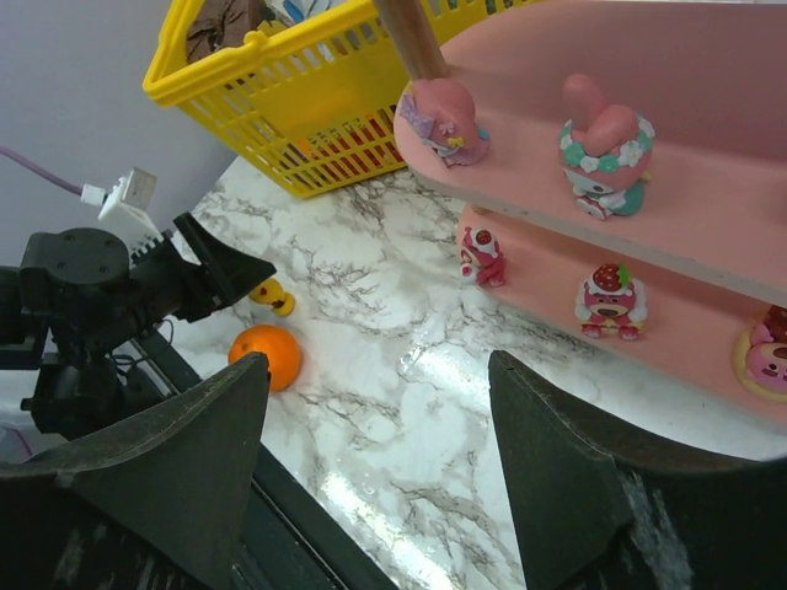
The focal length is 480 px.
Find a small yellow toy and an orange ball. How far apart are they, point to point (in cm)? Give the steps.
Small yellow toy: pixel (268, 294), depth ≈ 56.2 cm
Orange ball: pixel (272, 341), depth ≈ 51.1 cm
Offset across the image ≈ 5.3 cm
Depth offset = 56.2 − 51.1 = 5.1 cm
Straight-line distance = √(offset across the image² + depth offset²) = √(5.3² + 5.1²) = 7.4 cm
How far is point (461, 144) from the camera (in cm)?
28.5
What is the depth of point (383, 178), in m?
0.64
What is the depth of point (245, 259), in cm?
51.6
